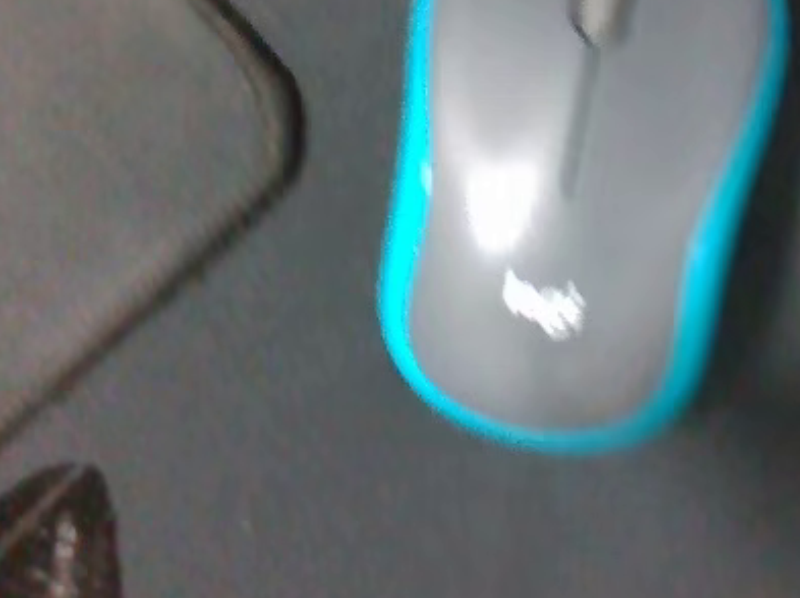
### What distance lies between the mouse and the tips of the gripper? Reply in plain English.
9 cm, roughly.

